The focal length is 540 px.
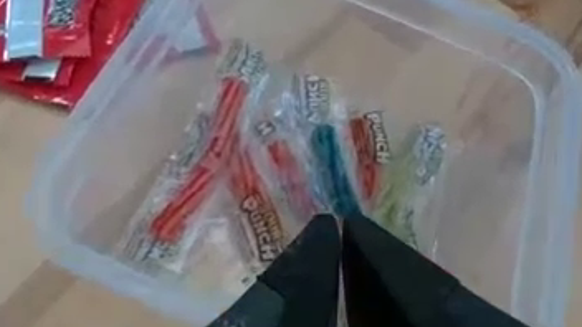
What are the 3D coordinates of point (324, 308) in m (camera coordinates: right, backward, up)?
(0.004, -0.069, -0.018)

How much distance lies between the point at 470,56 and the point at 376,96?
0.244ft

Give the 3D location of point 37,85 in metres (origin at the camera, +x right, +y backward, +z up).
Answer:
(-0.124, -0.257, 0.038)

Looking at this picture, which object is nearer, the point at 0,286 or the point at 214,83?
the point at 0,286

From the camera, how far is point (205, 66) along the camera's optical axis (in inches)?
11.18

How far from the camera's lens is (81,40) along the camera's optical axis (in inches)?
10.33

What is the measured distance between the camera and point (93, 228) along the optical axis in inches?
9.11

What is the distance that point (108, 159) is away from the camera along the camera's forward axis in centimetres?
24.8

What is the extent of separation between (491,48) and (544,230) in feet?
0.30

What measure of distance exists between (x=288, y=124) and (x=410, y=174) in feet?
0.22

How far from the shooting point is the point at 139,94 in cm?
26.9

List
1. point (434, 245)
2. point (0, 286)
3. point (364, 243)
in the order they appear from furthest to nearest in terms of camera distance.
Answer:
1. point (434, 245)
2. point (0, 286)
3. point (364, 243)

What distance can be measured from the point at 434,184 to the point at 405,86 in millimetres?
62

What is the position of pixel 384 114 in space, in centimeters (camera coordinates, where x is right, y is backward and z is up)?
(5.1, -29.2, 2.7)

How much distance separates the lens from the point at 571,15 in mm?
365

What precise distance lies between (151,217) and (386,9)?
0.474 feet

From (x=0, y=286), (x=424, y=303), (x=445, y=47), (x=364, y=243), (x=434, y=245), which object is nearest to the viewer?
(x=424, y=303)

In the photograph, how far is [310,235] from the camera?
0.308ft

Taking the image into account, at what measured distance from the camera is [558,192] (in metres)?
0.20

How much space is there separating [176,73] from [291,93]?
2.43 inches

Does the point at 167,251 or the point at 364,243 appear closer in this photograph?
the point at 364,243

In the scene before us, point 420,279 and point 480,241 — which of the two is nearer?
point 420,279

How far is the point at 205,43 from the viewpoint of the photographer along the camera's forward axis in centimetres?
29.1
